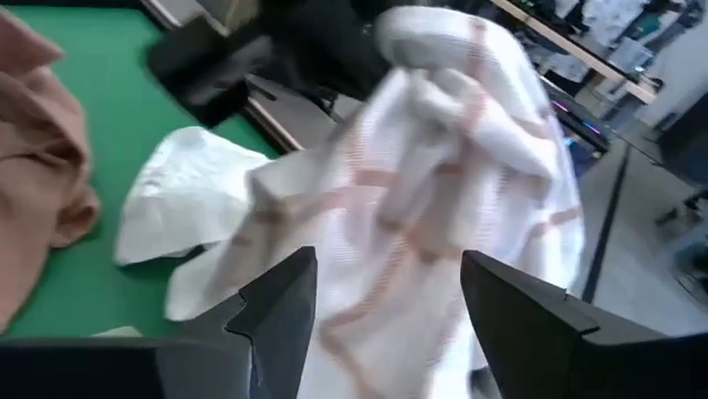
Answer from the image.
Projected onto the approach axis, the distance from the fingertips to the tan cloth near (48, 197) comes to 205 millimetres.
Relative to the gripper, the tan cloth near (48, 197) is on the left.
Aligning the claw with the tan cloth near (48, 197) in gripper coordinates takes 290 millimetres left and 54 millimetres down.
